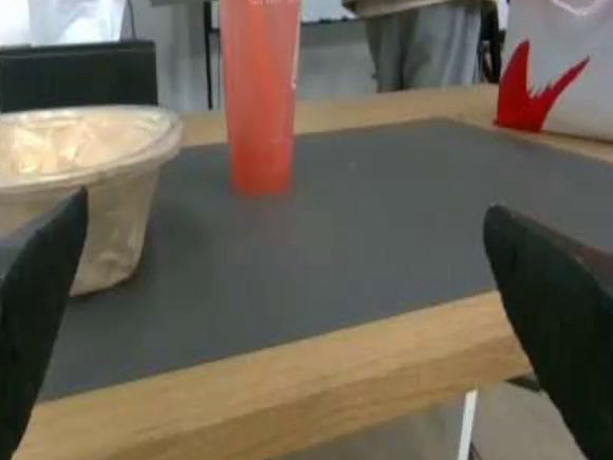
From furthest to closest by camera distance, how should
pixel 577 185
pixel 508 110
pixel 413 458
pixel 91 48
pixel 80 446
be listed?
pixel 413 458
pixel 508 110
pixel 91 48
pixel 577 185
pixel 80 446

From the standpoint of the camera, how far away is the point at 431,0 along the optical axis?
1.19m

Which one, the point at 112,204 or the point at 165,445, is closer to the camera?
the point at 165,445

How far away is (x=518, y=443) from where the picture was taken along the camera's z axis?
150.8 cm

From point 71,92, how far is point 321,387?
1.651 ft

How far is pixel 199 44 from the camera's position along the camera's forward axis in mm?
2820

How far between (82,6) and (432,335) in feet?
1.87

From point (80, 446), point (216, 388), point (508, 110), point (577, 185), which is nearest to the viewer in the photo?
point (80, 446)

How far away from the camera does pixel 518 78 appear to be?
66.4 centimetres

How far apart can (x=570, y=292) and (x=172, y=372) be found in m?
0.19

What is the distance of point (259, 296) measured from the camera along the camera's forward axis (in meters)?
0.30

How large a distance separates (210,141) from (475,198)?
1.075ft

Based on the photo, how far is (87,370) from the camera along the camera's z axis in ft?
0.79

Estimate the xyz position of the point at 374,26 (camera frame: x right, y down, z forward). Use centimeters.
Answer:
(17.0, -39.3, 135.3)

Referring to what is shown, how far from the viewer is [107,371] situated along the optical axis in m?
0.24

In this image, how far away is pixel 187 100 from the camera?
9.361 feet

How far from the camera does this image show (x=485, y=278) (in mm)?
333

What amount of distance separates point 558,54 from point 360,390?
0.49 metres

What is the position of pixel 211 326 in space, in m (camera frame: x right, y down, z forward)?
(-0.053, 0.040, 0.277)

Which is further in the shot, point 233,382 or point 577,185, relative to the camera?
point 577,185

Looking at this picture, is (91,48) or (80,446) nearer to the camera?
(80,446)

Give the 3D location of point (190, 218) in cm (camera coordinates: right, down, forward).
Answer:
(-9.4, -0.7, 40.6)

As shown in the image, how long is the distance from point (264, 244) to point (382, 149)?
26.7 centimetres
